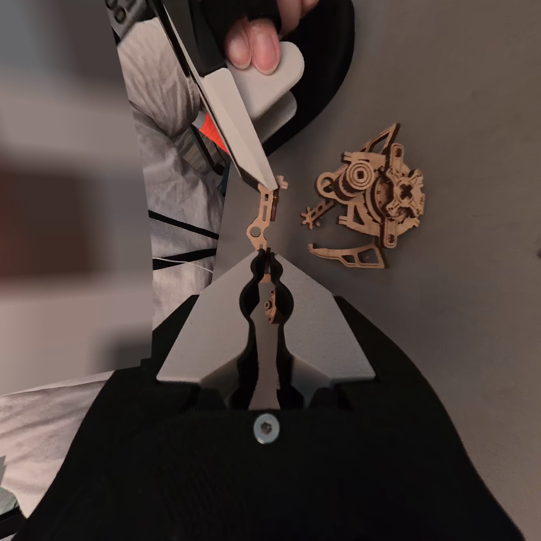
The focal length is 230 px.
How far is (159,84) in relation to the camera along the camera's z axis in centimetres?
30.4

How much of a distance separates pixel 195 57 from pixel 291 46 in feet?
0.183

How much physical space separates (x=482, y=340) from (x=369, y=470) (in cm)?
9.7

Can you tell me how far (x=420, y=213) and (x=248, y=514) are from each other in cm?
13.7

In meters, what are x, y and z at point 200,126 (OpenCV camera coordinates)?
(-0.489, -1.006, 1.591)

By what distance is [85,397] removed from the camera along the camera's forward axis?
237 mm

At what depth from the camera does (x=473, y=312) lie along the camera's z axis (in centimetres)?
10.7

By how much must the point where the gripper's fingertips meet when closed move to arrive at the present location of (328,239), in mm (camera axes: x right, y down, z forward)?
(47, -12, 28)

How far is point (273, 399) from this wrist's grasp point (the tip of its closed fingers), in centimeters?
13.1

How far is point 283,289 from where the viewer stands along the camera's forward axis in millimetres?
101

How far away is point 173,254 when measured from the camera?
307 millimetres

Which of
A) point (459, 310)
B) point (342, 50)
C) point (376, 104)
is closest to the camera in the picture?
point (459, 310)

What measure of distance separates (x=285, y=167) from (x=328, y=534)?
0.835ft

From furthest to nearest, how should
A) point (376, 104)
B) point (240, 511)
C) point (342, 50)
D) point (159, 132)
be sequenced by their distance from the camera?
point (159, 132)
point (342, 50)
point (376, 104)
point (240, 511)

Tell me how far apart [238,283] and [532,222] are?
0.130m

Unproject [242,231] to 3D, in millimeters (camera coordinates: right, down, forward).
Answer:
(-35, -49, 286)

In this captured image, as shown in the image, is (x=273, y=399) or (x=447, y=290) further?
(x=273, y=399)

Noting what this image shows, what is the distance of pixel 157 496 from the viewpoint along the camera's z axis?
41mm

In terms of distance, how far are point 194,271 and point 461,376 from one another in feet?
0.950

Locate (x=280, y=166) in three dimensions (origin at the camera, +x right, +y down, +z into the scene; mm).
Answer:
(11, -114, 248)

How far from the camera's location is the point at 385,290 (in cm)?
14.0

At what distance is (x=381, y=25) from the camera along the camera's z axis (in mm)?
176

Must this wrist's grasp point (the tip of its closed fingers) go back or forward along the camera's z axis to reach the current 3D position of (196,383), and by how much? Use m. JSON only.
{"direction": "back", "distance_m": 0.090}

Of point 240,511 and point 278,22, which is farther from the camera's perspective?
point 278,22

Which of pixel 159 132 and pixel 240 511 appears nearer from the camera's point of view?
pixel 240 511

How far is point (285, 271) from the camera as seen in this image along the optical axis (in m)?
0.111

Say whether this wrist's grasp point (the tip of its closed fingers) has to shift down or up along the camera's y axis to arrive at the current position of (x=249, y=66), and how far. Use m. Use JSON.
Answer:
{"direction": "up", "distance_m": 0.103}
